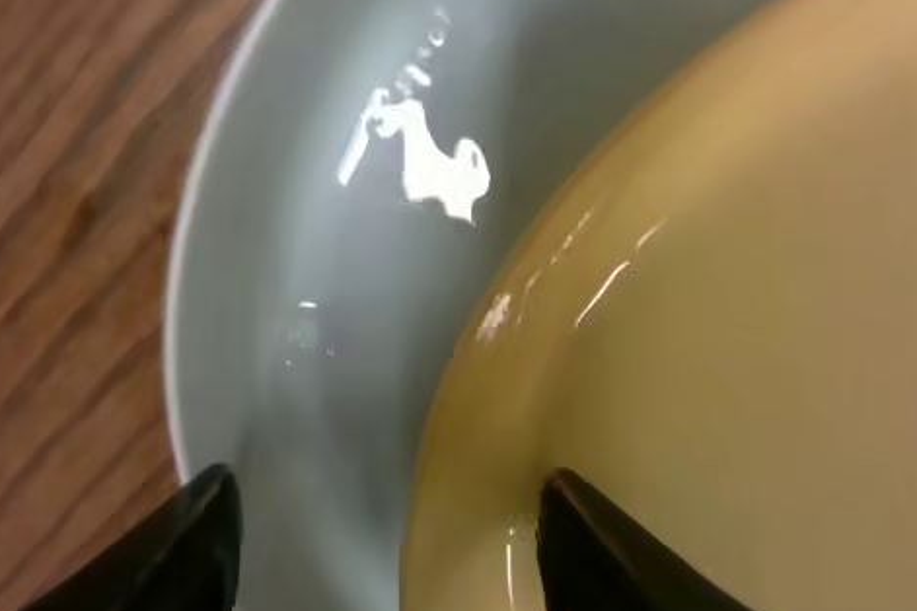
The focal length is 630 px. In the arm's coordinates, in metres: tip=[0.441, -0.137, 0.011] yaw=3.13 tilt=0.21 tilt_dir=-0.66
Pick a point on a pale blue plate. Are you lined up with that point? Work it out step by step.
Pale blue plate: pixel (333, 312)
Going straight down, the gripper lands at: (402, 437)
Gap right in the image ≈ -0.012 m
Gap up in the image ≈ 0.023 m
Image right, in the arm's axes = (cos(yaw), sin(yaw)) = (cos(3.13), sin(3.13)) = (-1.000, 0.012)
Image up, in the arm's axes = (-sin(yaw), cos(yaw)) = (-0.012, -1.000)
Move = gap right · image right + gap up · image up = -0.012 · (-1.000, 0.012) + 0.023 · (-0.012, -1.000) = (0.012, -0.023) m
Goal = tip + move = (0.441, -0.137) + (0.012, -0.023) = (0.453, -0.160) m
Distance to move = √(0.012² + (-0.023)²) = 0.026 m
Lined up (within 0.02 m)? 0.026 ≥ 0.02, so no
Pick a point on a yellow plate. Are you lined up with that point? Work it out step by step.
Yellow plate: pixel (781, 351)
Going straight down, the gripper lands at: (402, 437)
Gap right in the image ≈ 0.057 m
Gap up in the image ≈ 0.024 m
Image right, in the arm's axes = (cos(yaw), sin(yaw)) = (cos(3.13), sin(3.13)) = (-1.000, 0.012)
Image up, in the arm's axes = (-sin(yaw), cos(yaw)) = (-0.012, -1.000)
Move = gap right · image right + gap up · image up = 0.057 · (-1.000, 0.012) + 0.024 · (-0.012, -1.000) = (-0.057, -0.023) m
Goal = tip + move = (0.441, -0.137) + (-0.057, -0.023) = (0.384, -0.160) m
Distance to move = √((-0.057)² + (-0.023)²) = 0.061 m
Lined up (within 0.02 m)? 0.061 ≥ 0.02, so no
